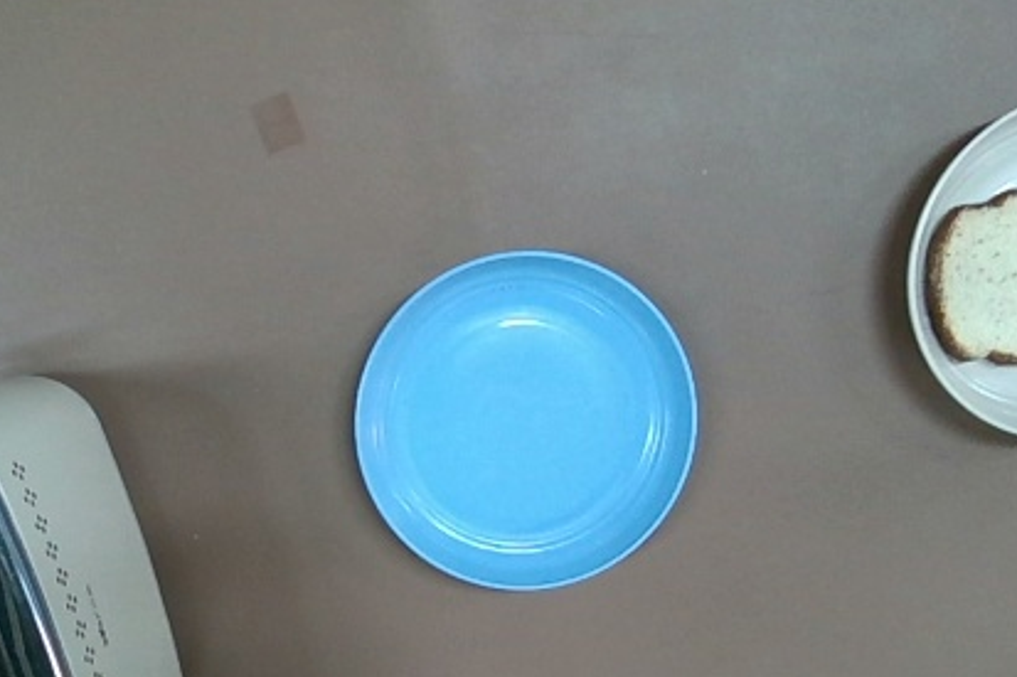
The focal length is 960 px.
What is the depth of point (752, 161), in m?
0.552
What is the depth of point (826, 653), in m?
0.601
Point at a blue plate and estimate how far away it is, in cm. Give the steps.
Pixel: (528, 414)
Edges: (355, 420), (695, 420)
Size in pixels = 695 - 355 = 340 px
Real size ≈ 19.8 cm
Depth = focal length × real size / size in pixels = 960 × 19.8 / 340 = 55.9 cm
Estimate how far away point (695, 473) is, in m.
0.582
